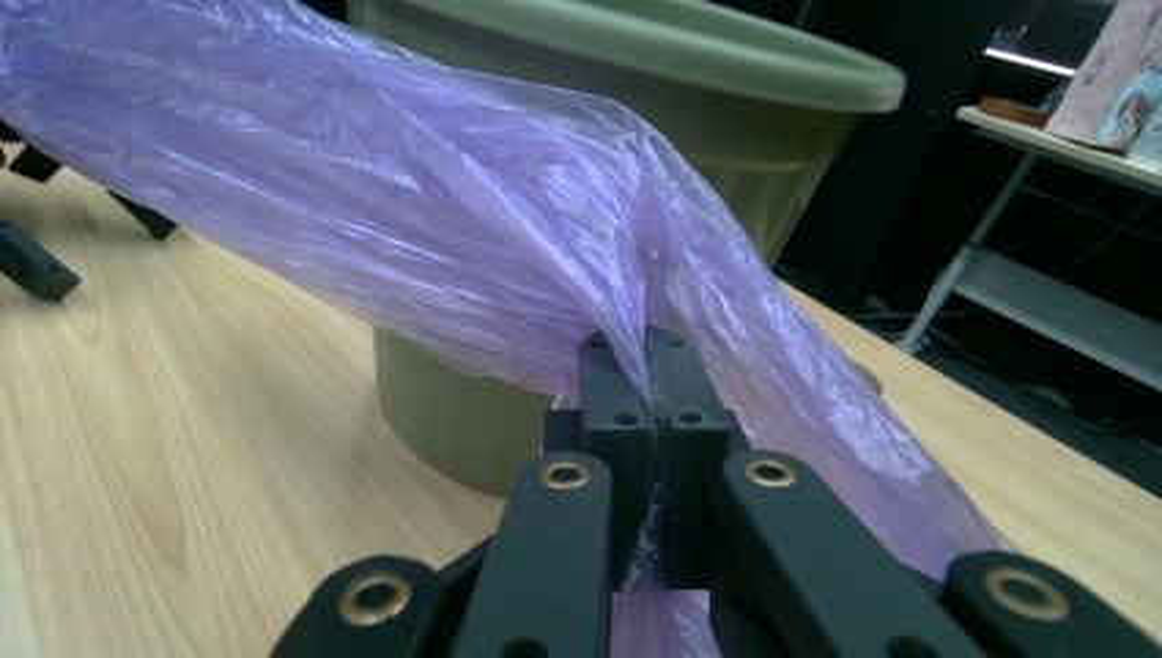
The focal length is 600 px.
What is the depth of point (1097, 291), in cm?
161.5
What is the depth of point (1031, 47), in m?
1.434
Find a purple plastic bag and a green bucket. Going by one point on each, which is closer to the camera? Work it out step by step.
Purple plastic bag: at (453, 234), depth: about 12.1 cm
Green bucket: at (713, 105), depth: about 15.6 cm
Comparison: 12.1 < 15.6
Closer to the camera: purple plastic bag
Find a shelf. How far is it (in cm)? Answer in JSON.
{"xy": [1070, 152], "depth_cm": 116.7}
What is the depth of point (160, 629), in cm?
19.2
